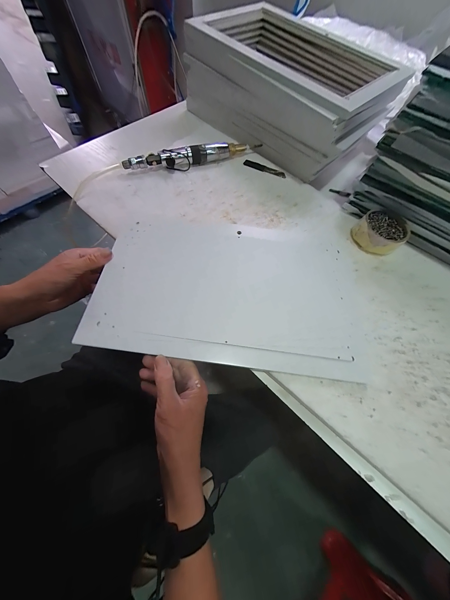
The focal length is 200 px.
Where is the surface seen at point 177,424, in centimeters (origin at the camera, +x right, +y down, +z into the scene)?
(-5.5, 14.4, 23.1)

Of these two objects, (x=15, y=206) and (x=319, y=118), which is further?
(x=15, y=206)

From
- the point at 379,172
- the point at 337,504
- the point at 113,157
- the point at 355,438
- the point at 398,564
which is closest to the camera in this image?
the point at 355,438

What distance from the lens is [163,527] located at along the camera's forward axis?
1.099 feet

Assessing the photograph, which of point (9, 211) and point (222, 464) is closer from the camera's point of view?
point (222, 464)

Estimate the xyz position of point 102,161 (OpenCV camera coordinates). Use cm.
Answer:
(-29.4, -33.1, 47.8)

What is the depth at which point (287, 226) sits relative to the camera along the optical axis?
404 millimetres

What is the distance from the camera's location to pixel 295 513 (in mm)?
934

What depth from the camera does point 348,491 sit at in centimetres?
96.5

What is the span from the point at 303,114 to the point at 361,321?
417mm

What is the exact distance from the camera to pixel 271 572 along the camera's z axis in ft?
2.708

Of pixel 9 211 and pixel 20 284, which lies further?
pixel 9 211

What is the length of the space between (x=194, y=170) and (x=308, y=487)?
143.9cm

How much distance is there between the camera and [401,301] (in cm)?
35.5

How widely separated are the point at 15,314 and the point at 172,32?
4.332 ft

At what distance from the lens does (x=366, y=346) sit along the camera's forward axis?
31.0cm

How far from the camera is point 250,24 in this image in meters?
0.485

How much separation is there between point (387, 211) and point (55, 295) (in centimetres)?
60.9

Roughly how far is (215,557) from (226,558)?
5.0cm

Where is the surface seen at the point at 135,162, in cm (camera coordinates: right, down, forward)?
(-18.8, -28.7, 41.7)

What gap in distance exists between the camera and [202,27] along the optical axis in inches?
16.84

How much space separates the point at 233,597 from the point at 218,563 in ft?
0.331

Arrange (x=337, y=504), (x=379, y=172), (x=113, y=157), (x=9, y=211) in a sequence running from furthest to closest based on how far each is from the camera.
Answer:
(x=9, y=211), (x=337, y=504), (x=113, y=157), (x=379, y=172)
